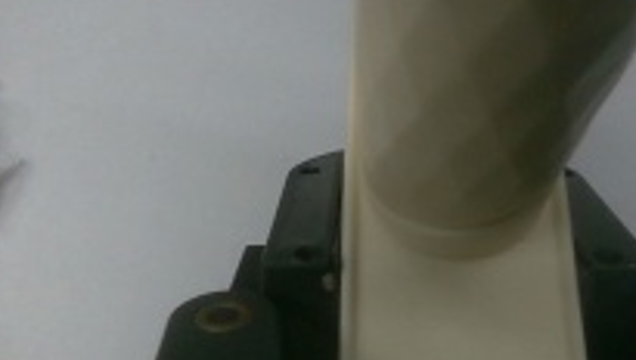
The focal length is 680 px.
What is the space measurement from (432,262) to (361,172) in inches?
0.59

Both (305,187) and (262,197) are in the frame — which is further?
(262,197)

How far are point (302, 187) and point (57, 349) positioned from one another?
108 mm

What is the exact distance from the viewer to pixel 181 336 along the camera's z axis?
71mm

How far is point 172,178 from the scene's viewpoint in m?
0.19

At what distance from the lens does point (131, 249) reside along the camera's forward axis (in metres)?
0.18

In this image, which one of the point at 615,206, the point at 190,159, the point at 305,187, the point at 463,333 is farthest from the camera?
the point at 190,159

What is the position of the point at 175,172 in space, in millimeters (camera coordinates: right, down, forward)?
(-39, -2, 190)

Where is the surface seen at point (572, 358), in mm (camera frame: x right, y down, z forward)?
(28, 19, 72)

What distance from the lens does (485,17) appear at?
5.0 centimetres

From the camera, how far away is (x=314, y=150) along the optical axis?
0.18 m

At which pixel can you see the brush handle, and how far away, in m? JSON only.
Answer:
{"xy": [482, 38], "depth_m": 0.051}

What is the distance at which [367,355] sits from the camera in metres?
0.07

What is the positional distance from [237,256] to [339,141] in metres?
0.04

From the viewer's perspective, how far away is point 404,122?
0.217 feet

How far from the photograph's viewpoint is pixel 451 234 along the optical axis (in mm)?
79

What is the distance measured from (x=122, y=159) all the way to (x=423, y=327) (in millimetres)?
138

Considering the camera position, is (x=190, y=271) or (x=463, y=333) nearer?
(x=463, y=333)
